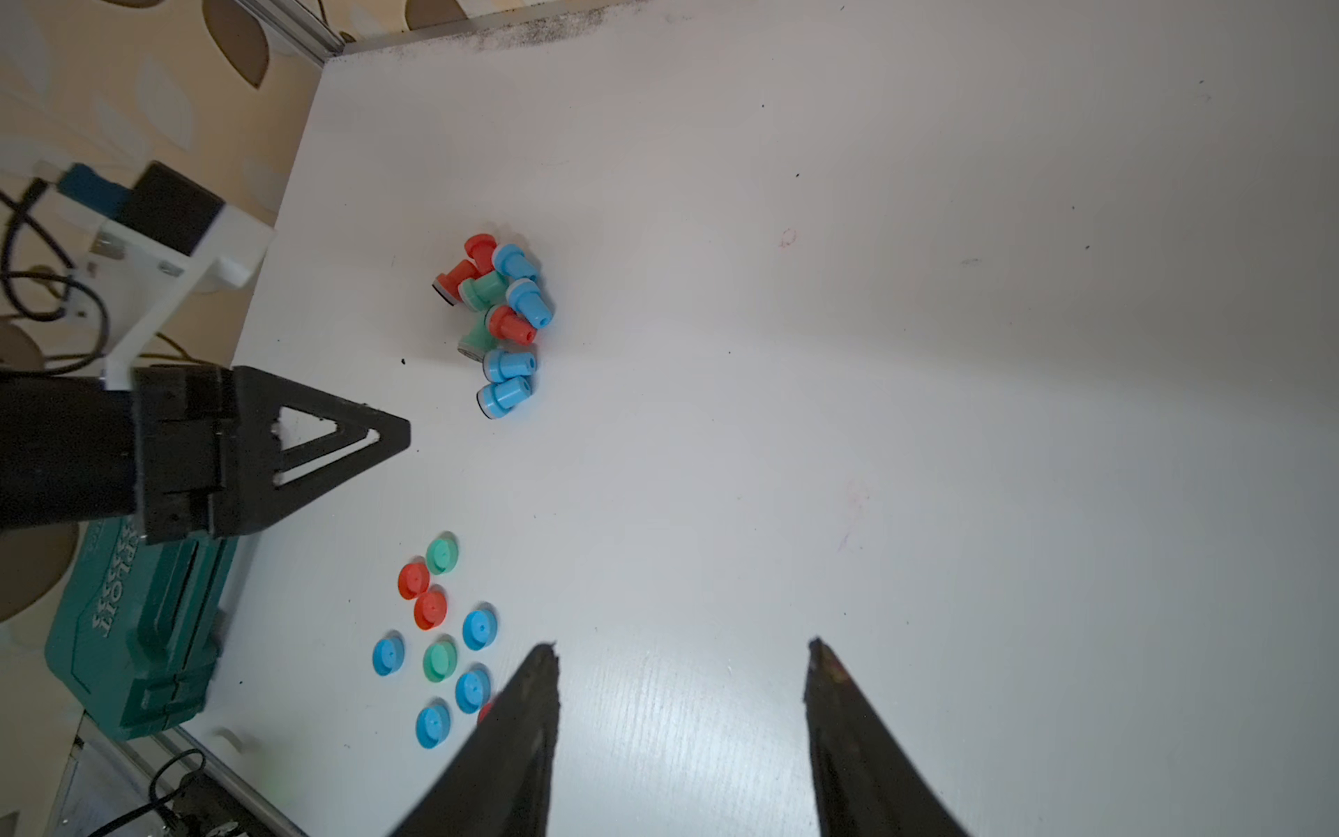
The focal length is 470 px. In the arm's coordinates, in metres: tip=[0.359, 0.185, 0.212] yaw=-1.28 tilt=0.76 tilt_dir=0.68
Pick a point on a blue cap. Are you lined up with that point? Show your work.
Blue cap: at (471, 687)
Spot straight below the gripper: (800, 580)
Error right in the picture ≈ -0.243 m
Error up in the picture ≈ -0.081 m
Picture right, in the arm's axes = (cos(yaw), sin(yaw)) = (cos(-1.28), sin(-1.28)) = (0.287, -0.958)
Picture up, in the arm's axes = (-sin(yaw), cos(yaw)) = (0.958, 0.287)
Move = error right × picture right + error up × picture up = -0.243 × (0.287, -0.958) + (-0.081) × (0.958, 0.287) = (-0.147, 0.210) m
New position = tip + move = (0.359, 0.185) + (-0.147, 0.210) = (0.212, 0.395) m
Length of the move = √((-0.147)² + 0.210²) = 0.256 m
Lined up (within 0.02 m)? 0.256 ≥ 0.02, so no
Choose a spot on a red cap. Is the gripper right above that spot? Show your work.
Red cap: at (415, 579)
Spot straight below the gripper: (800, 580)
Error right in the picture ≈ -0.307 m
Error up in the picture ≈ -0.012 m
Picture right, in the arm's axes = (cos(yaw), sin(yaw)) = (cos(-1.28), sin(-1.28)) = (0.287, -0.958)
Picture up, in the arm's axes = (-sin(yaw), cos(yaw)) = (0.958, 0.287)
Move = error right × picture right + error up × picture up = -0.307 × (0.287, -0.958) + (-0.012) × (0.958, 0.287) = (-0.100, 0.291) m
New position = tip + move = (0.359, 0.185) + (-0.100, 0.291) = (0.259, 0.476) m
Length of the move = √((-0.100)² + 0.291²) = 0.308 m
Lined up (within 0.02 m)? 0.308 ≥ 0.02, so no
